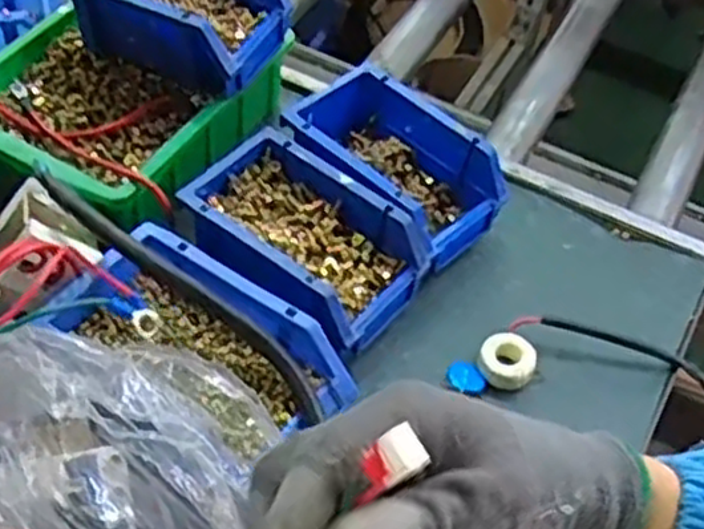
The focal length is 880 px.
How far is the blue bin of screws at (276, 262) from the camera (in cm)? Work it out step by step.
Edges: (213, 164), (404, 308)
Actual size: about 17.6 cm
Size in pixels = sqrt((404 - 213)^2 + (308 - 164)^2) = 239 px
Depth = focal length * actual size / size in pixels = 880 * 17.6 / 239 = 64.8 cm
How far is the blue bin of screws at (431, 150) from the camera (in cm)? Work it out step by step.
Edges: (331, 84), (486, 230)
Actual size: about 17.0 cm
Size in pixels = sqrt((486 - 331)^2 + (230 - 84)^2) = 213 px
Depth = focal length * actual size / size in pixels = 880 * 17.0 / 213 = 70.2 cm
